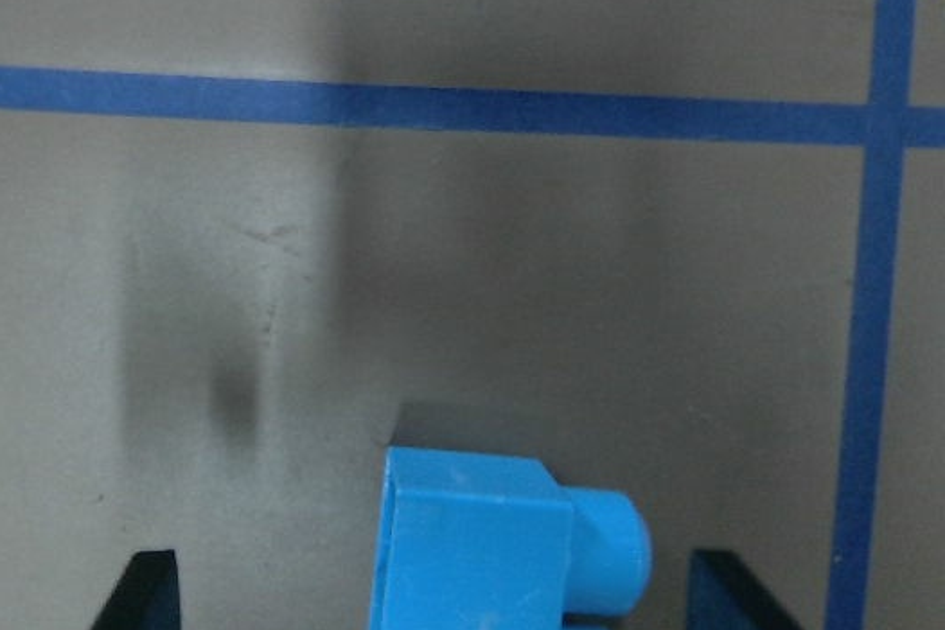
Operator: What's the distance between the gripper's fingertips and the block at pixel [496, 575]? (Unit: cm)
Robot: 2.0
